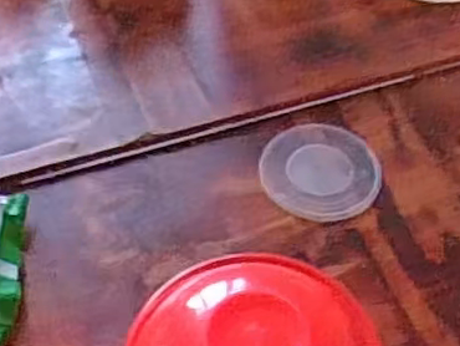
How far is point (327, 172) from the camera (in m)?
0.95
